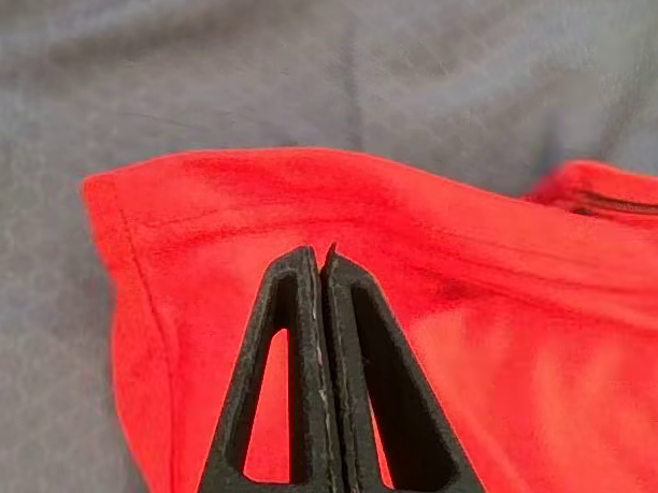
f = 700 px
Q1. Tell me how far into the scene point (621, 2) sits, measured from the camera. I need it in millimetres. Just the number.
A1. 244

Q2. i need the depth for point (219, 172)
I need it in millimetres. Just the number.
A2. 176

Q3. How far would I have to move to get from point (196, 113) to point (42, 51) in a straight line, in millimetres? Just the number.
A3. 44

